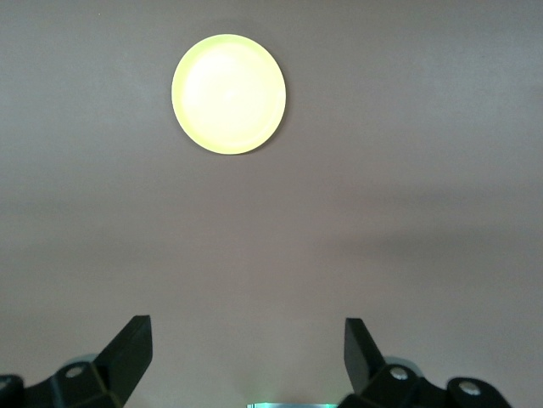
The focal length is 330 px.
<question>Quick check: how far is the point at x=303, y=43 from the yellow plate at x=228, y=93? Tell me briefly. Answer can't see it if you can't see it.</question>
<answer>Around 143 mm, point to point.</answer>
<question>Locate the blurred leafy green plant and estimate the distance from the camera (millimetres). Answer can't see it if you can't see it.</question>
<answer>can't see it</answer>
